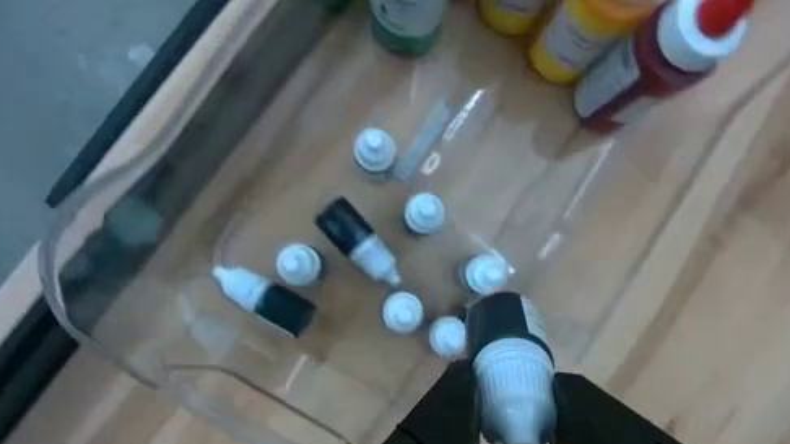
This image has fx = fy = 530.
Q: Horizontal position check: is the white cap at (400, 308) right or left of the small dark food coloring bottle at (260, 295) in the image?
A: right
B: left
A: A
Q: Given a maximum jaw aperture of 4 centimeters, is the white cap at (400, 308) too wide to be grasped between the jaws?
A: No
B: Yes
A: A
